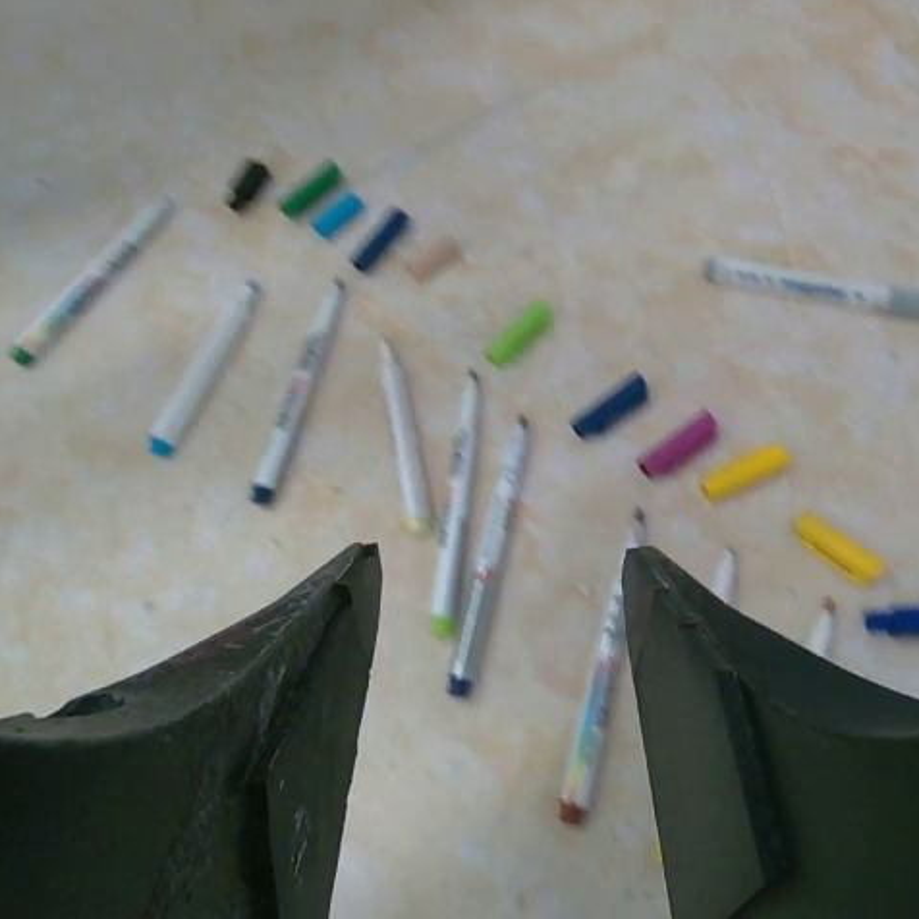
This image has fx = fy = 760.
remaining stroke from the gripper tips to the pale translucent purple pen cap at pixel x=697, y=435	15.6 cm
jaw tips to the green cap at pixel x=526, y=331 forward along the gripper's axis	22.0 cm
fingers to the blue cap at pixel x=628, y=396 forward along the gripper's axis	17.9 cm
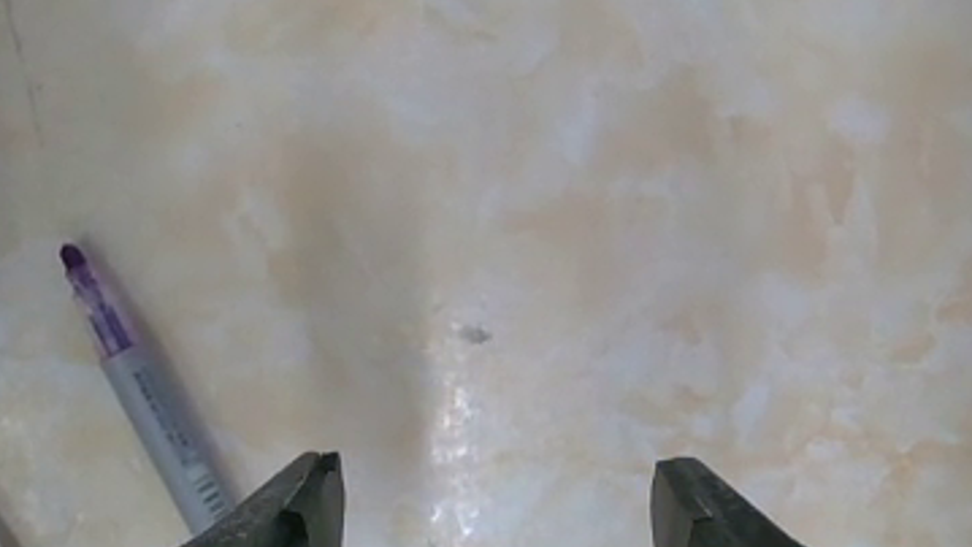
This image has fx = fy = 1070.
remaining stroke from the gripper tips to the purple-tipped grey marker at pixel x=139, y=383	5.9 cm
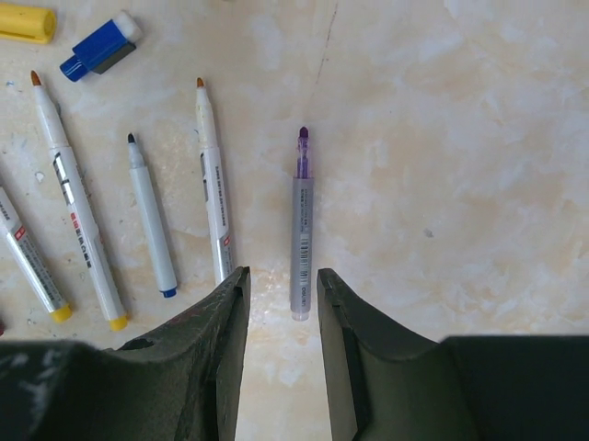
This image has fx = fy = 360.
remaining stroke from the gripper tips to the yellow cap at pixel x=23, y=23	8.9 cm
